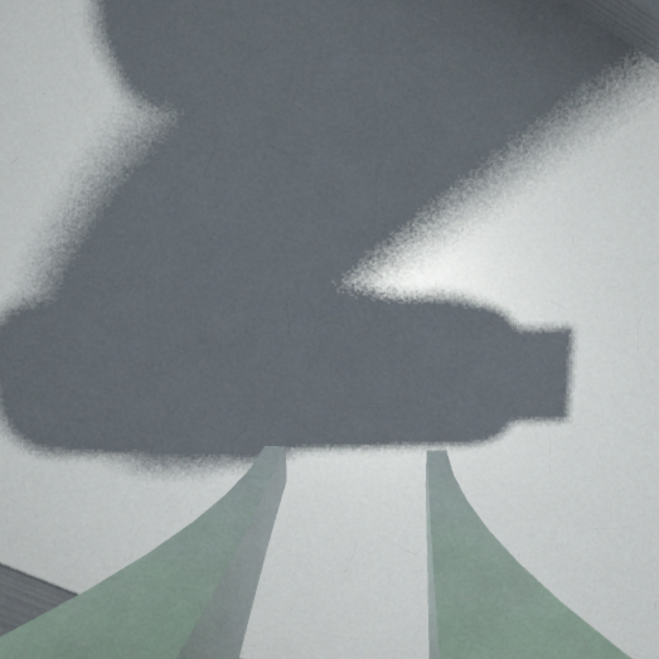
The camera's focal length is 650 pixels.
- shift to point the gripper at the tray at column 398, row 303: 8 millimetres right, 22 millimetres up
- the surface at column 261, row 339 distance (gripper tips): 46 millimetres
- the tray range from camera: 162 millimetres
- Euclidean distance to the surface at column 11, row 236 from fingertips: 97 millimetres
